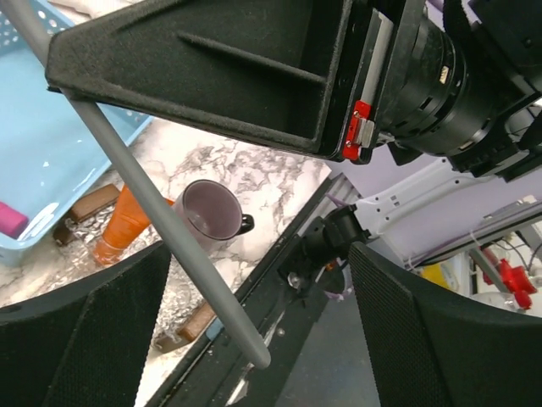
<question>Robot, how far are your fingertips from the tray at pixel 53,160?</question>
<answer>15.4 in</answer>
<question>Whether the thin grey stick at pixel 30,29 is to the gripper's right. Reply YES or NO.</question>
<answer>NO</answer>
